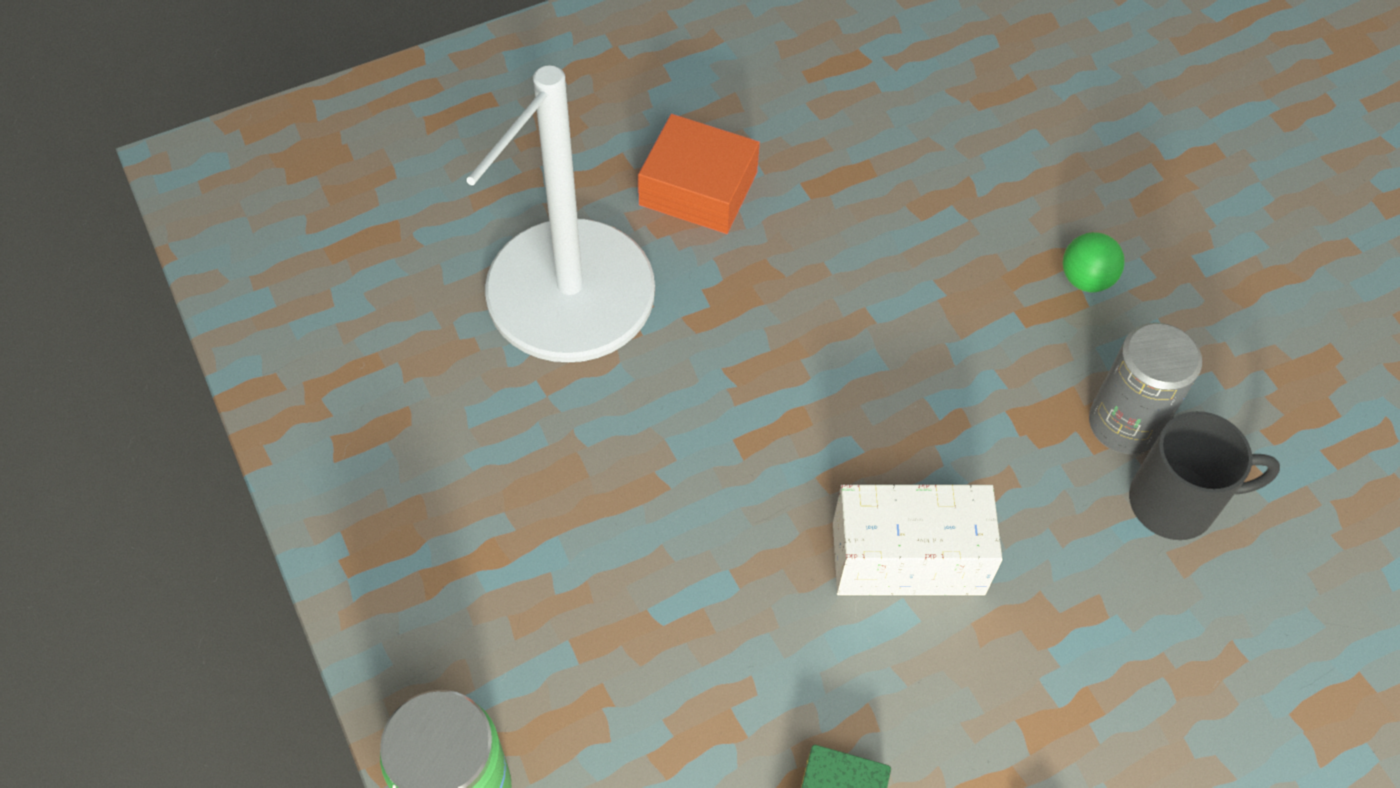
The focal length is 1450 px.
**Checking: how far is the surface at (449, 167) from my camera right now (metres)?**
1.45

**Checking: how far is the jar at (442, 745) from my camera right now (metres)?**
1.02

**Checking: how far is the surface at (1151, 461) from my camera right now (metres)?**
1.22

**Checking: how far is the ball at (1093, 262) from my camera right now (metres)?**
1.34

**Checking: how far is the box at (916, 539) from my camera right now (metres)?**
1.17

